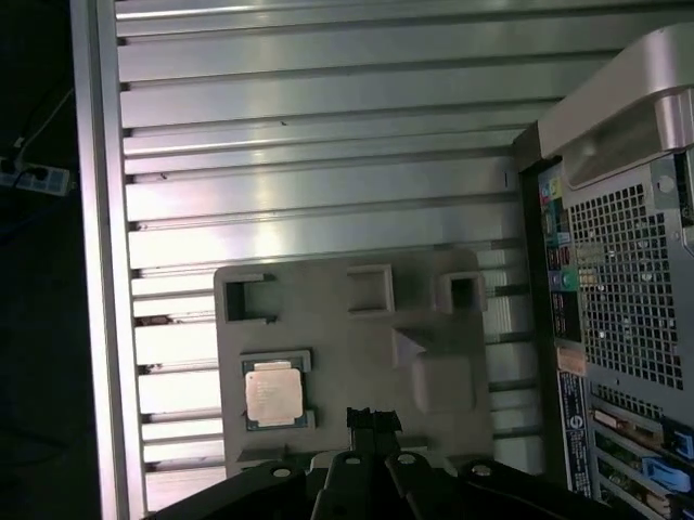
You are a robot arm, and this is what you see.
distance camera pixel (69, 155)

The depth is 1171 millimeters.

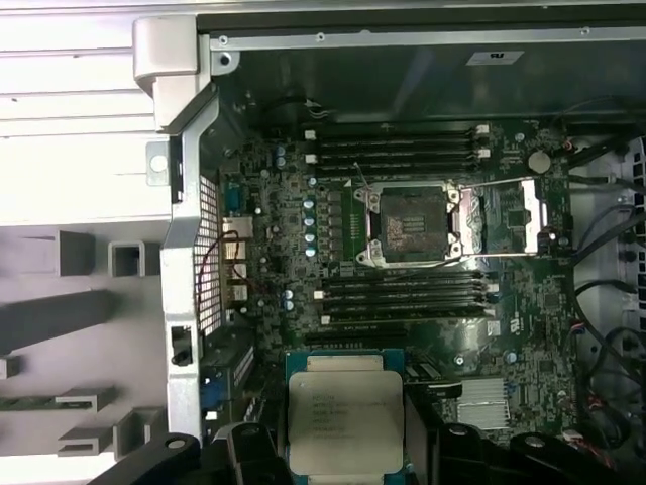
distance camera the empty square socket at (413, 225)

The depth is 352 millimeters.

